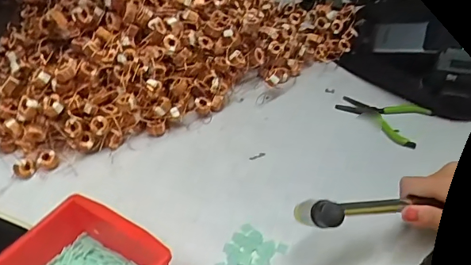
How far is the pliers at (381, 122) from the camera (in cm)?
59.6
